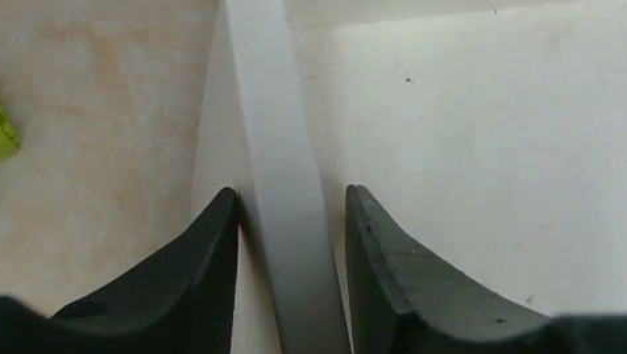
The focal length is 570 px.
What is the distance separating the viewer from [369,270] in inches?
3.78

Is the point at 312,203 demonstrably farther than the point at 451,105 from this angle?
No

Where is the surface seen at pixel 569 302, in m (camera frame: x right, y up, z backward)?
(0.074, -0.036, -0.171)

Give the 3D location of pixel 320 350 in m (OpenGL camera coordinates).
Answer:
(0.001, -0.035, -0.121)

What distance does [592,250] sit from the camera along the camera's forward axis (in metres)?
0.18

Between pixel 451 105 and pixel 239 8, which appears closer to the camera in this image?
pixel 239 8

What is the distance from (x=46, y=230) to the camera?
360mm

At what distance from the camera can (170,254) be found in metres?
0.10

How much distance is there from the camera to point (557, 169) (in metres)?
0.18

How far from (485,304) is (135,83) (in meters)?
0.36

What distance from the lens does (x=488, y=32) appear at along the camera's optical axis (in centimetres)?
18.1

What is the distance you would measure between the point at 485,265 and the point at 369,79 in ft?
0.21

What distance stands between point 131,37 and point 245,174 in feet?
1.01

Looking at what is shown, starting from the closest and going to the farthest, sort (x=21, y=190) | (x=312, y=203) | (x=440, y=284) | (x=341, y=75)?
(x=440, y=284), (x=312, y=203), (x=341, y=75), (x=21, y=190)

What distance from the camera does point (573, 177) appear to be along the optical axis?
0.591 ft

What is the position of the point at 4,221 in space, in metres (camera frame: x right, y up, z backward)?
(-0.196, -0.028, -0.356)

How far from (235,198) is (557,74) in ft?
0.38

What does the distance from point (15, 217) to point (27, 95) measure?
3.26 inches

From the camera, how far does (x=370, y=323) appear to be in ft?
0.32

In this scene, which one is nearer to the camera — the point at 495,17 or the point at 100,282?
the point at 495,17

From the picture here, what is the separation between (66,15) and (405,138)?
0.32m

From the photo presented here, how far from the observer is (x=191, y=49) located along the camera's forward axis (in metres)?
0.41

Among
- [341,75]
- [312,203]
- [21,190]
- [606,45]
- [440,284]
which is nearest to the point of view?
[440,284]
